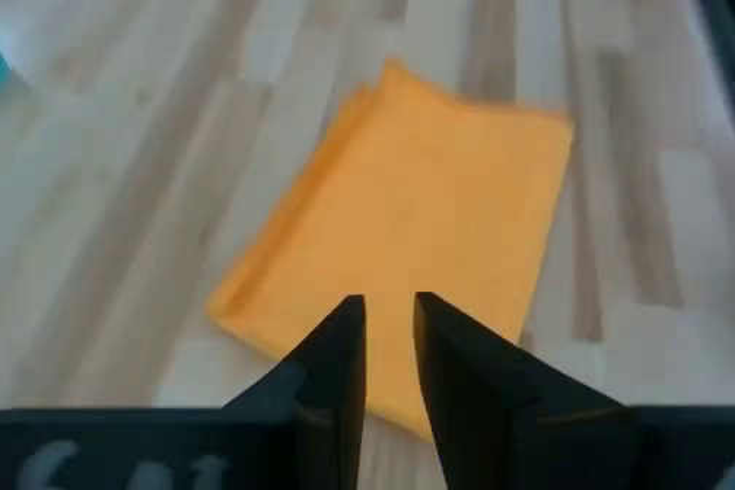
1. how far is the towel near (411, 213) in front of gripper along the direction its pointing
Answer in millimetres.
177 millimetres.
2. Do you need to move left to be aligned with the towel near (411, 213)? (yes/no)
No.
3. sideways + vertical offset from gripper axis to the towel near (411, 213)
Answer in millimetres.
Right by 31 millimetres, down by 32 millimetres.
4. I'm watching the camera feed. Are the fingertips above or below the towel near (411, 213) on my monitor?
Below.
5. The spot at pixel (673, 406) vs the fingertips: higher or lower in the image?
Lower.
